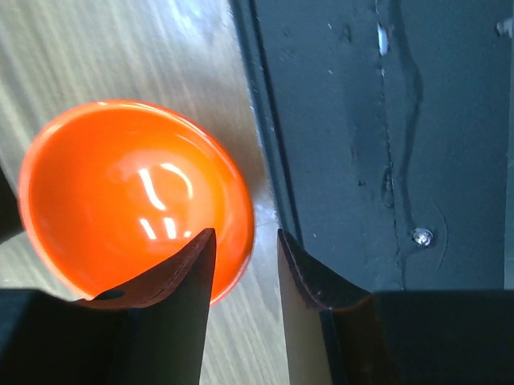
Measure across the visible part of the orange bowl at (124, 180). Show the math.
Real size ≈ 10.6 cm
Opposite edges: (19, 196), (251, 205)
Size in the image = √((251 - 19)² + (205 - 196)²) = 232 px
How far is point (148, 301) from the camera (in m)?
0.069
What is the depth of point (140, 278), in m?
0.088
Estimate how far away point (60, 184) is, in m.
0.152
